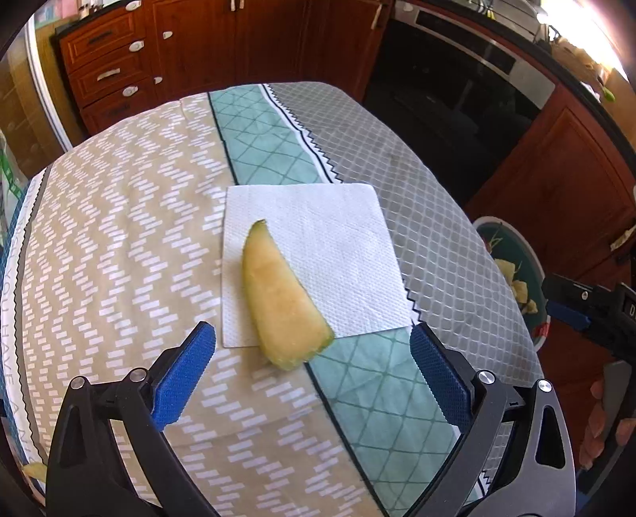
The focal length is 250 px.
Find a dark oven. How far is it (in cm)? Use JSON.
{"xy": [456, 91], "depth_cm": 47.8}
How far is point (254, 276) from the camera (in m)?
0.15
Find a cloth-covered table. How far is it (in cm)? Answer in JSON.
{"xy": [119, 238], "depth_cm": 16.3}
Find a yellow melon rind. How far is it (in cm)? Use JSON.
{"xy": [280, 302], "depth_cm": 14.7}
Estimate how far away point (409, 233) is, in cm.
20.5
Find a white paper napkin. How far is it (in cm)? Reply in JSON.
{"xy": [318, 245], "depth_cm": 18.5}
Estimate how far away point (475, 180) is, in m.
0.57
